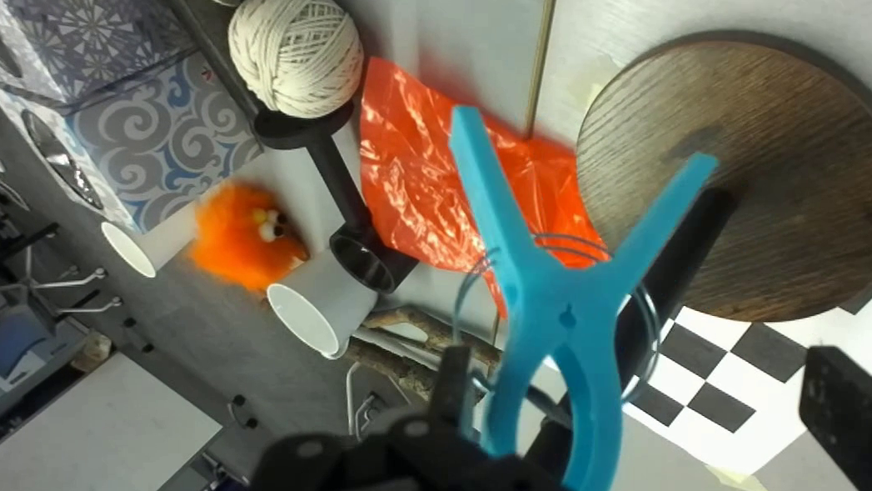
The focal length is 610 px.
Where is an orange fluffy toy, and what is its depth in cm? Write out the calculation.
Location: (246, 250)
Opposite edges: (200, 268), (280, 211)
Span in pixels = √((280 − 200)² + (268 − 211)²) = 98 px
Real span ≈ 9.9 cm
Depth = focal length × real span ÷ span in pixels = 610 × 9.9 ÷ 98 = 61.6 cm
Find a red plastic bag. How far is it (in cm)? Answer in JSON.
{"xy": [412, 187], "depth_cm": 43.6}
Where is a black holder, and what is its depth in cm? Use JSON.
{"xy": [379, 267], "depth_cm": 52.8}
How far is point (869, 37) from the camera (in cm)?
24.7
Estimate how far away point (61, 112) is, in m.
0.422
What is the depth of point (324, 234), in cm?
60.4
